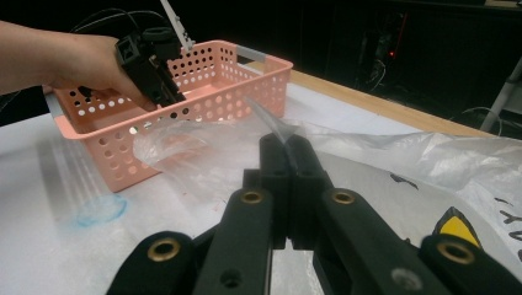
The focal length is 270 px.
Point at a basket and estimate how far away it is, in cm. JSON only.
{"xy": [214, 80], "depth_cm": 54.1}
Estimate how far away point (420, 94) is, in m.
1.70
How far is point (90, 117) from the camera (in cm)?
42.0
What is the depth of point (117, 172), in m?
0.29
